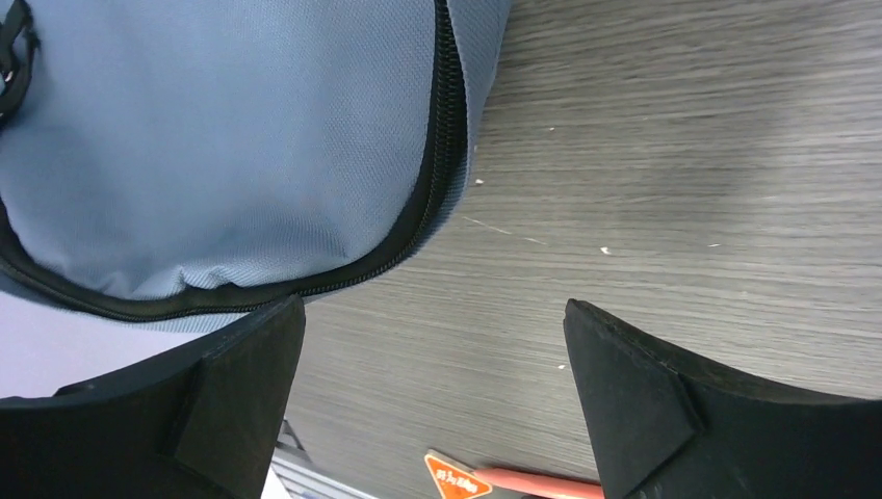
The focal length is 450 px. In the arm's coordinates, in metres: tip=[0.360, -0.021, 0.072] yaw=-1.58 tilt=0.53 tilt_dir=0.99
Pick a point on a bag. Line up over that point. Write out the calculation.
Bag: pixel (237, 139)
Going straight down, the gripper lands at: (491, 227)
Error right in the picture ≈ -0.089 m
Error up in the picture ≈ 0.038 m
Picture right, in the arm's axes = (cos(yaw), sin(yaw)) = (cos(-1.58), sin(-1.58)) = (-0.009, -1.000)
Picture up, in the arm's axes = (-sin(yaw), cos(yaw)) = (1.000, -0.009)
Move = error right × picture right + error up × picture up = -0.089 × (-0.009, -1.000) + 0.038 × (1.000, -0.009) = (0.039, 0.089) m
New position = tip + move = (0.360, -0.021) + (0.039, 0.089) = (0.399, 0.068) m
Distance to move = √(0.039² + 0.089²) = 0.097 m
Lined up to begin with (within 0.02 m)? 0.097 ≥ 0.02, so no
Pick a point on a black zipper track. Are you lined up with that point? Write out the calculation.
Black zipper track: pixel (193, 301)
Going straight down, the gripper lands at: (491, 227)
Error right in the picture ≈ -0.078 m
Error up in the picture ≈ -0.004 m
Picture right, in the arm's axes = (cos(yaw), sin(yaw)) = (cos(-1.58), sin(-1.58)) = (-0.009, -1.000)
Picture up, in the arm's axes = (-sin(yaw), cos(yaw)) = (1.000, -0.009)
Move = error right × picture right + error up × picture up = -0.078 × (-0.009, -1.000) + (-0.004) × (1.000, -0.009) = (-0.003, 0.078) m
New position = tip + move = (0.360, -0.021) + (-0.003, 0.078) = (0.357, 0.057) m
Distance to move = √((-0.003)² + 0.078²) = 0.078 m
Lined up (within 0.02 m)? 0.078 ≥ 0.02, so no
